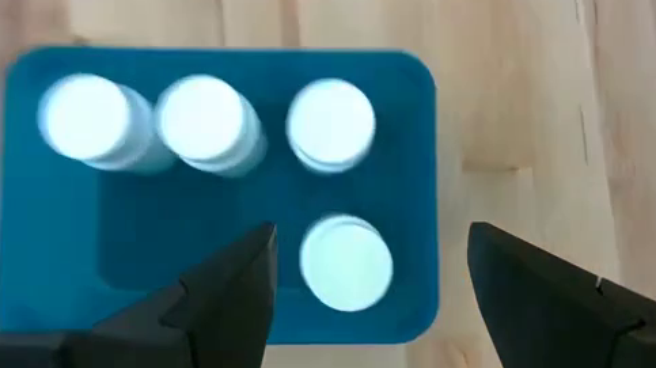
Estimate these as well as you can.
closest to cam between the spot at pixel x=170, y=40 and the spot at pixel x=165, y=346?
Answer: the spot at pixel x=165, y=346
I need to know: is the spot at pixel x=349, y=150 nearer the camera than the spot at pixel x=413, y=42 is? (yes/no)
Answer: yes
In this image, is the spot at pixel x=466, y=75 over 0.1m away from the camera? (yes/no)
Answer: yes
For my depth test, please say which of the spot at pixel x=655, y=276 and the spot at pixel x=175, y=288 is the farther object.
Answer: the spot at pixel x=655, y=276
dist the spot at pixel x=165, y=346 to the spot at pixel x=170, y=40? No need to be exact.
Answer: 0.24m
